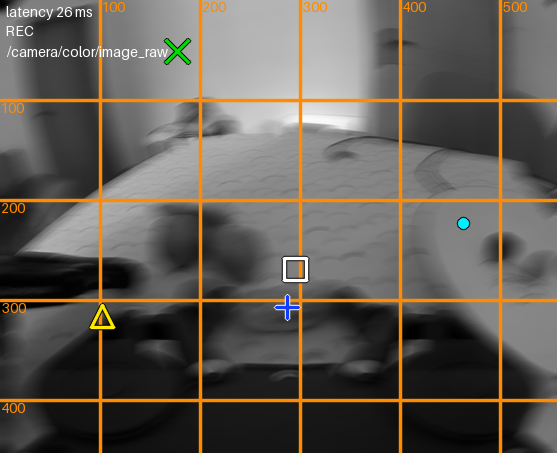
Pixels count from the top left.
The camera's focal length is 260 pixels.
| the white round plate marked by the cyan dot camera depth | 0.189 meters |
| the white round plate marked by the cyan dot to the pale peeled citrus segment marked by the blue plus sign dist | 0.168 meters |
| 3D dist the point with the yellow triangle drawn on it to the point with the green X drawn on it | 2.166 meters |
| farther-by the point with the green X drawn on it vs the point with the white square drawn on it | 1.369 meters |
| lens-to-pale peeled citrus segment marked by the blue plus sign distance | 0.139 meters |
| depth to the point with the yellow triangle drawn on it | 0.158 meters |
